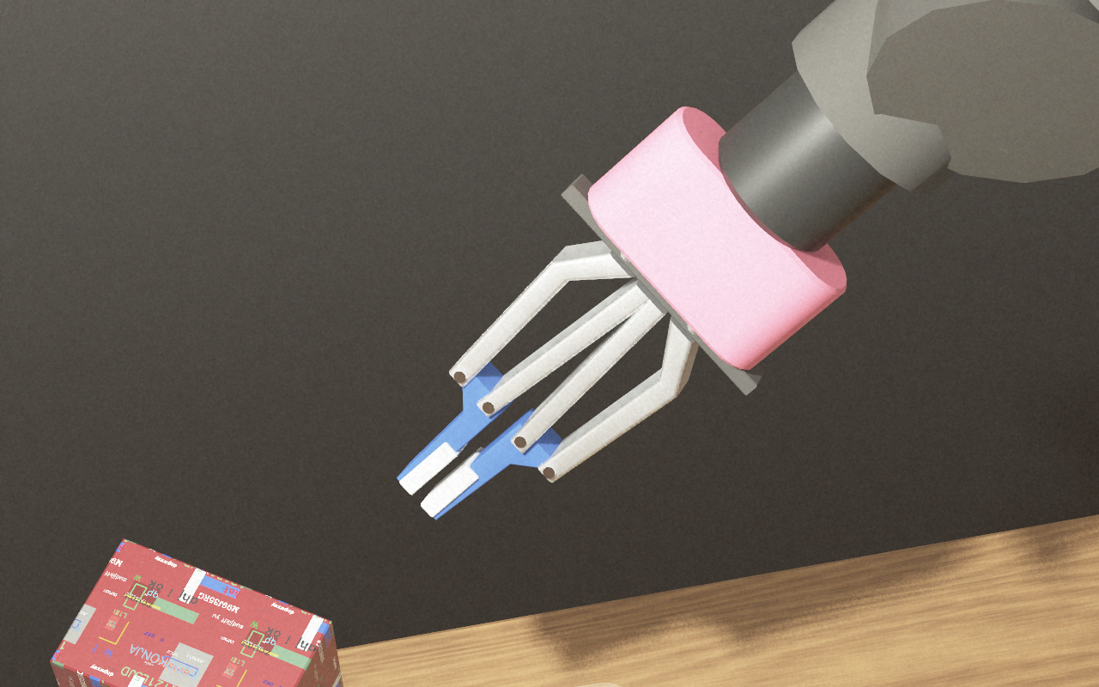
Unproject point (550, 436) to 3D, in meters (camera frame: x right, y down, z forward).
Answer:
(0.000, 0.034, 1.007)

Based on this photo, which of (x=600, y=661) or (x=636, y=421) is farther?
(x=600, y=661)

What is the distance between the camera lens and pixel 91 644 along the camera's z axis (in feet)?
3.517

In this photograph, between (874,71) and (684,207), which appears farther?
(684,207)

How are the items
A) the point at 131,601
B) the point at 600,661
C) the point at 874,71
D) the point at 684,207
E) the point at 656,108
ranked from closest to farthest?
the point at 874,71 → the point at 684,207 → the point at 131,601 → the point at 600,661 → the point at 656,108

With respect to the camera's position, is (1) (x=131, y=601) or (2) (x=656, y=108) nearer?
(1) (x=131, y=601)

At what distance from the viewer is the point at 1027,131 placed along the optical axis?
0.886m

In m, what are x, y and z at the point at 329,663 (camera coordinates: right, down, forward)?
(-0.086, 0.126, 1.094)

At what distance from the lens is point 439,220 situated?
4.869 ft

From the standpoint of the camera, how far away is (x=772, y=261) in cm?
93.9

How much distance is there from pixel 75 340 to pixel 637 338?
24.23 inches

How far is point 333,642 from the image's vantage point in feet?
3.574

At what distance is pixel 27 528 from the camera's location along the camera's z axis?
1.665 metres

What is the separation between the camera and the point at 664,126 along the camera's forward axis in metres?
0.944

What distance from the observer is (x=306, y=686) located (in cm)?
107.4

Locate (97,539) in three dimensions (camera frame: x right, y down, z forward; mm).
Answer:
(-274, 119, 1692)

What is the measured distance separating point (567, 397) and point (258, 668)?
0.583ft

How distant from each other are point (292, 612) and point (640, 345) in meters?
0.577

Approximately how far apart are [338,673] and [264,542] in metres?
0.628

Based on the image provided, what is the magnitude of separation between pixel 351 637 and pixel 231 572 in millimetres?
135

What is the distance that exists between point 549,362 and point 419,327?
58.9cm

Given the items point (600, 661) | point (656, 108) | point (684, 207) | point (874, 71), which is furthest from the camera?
point (656, 108)

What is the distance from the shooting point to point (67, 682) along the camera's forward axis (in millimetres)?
1080
